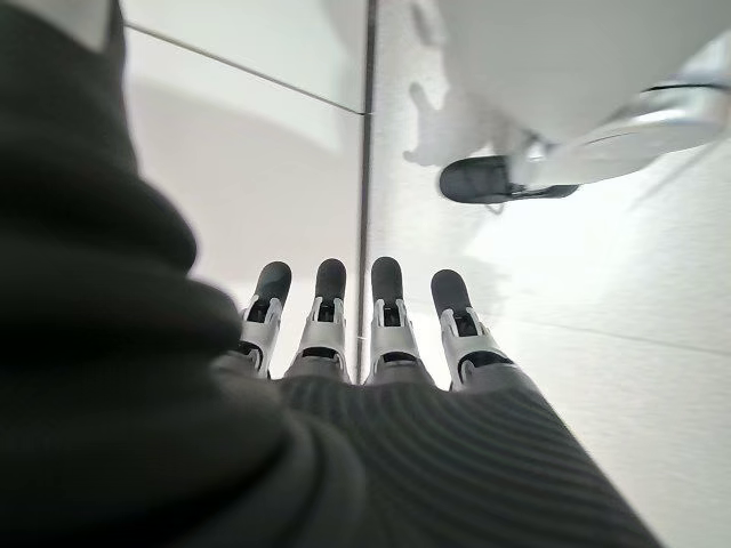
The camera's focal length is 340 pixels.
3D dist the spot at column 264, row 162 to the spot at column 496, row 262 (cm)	35.9
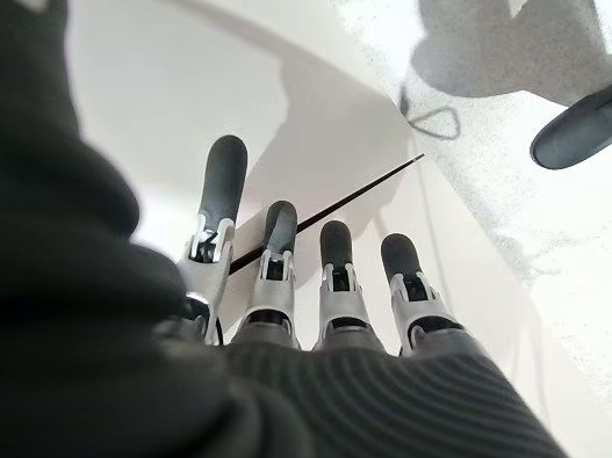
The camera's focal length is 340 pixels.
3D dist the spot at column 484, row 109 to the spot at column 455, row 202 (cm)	14.7
